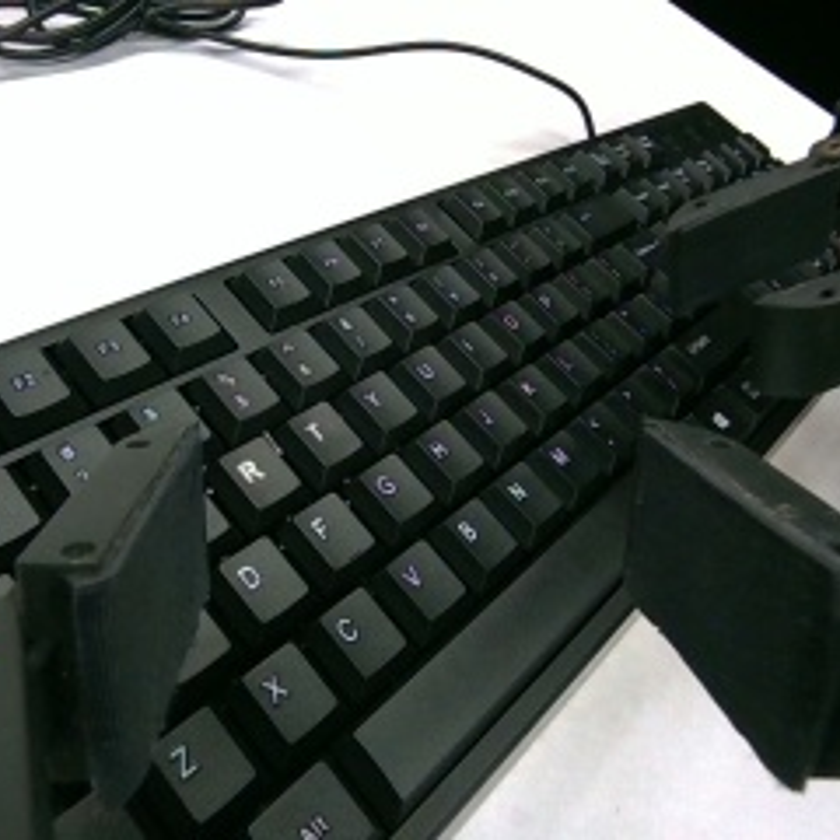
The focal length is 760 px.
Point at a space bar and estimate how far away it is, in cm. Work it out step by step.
Location: (421, 729)
Edge pixels: (473, 625), (527, 679)
Apparent size = sqrt((527 - 473)^2 + (679 - 625)^2) = 76 px
Physical size ≈ 1.5 cm
Distance from the camera = focal length * physical size / apparent size = 760 * 1.5 / 76 = 15.0 cm
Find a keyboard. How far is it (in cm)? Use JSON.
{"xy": [421, 365], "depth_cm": 19.2}
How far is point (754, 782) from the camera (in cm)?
17.6
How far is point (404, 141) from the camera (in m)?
0.30
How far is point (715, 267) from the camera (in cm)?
17.9
